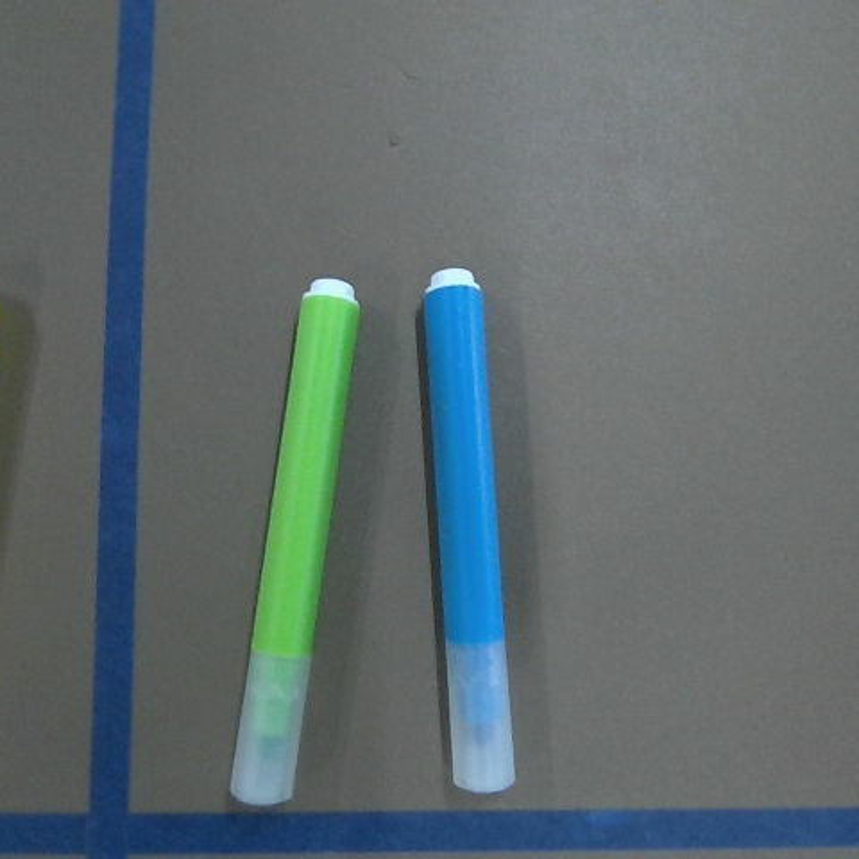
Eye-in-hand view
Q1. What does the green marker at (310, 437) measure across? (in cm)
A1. roughly 1.4 cm

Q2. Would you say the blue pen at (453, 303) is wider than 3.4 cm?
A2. no

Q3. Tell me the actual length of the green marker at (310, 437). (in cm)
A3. roughly 13.1 cm

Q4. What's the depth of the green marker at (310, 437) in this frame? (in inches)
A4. roughly 8.1 in

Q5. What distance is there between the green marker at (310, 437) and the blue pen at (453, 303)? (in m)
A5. roughly 0.050 m

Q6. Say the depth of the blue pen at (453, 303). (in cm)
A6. roughly 21.2 cm

